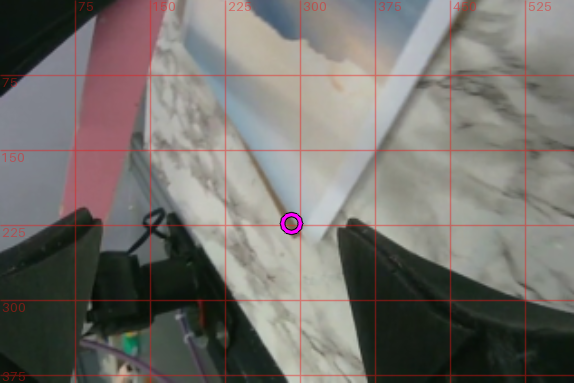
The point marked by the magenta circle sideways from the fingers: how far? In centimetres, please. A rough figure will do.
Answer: About 5 cm to the right.
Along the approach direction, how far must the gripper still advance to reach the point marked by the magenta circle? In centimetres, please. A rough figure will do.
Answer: 12 cm.
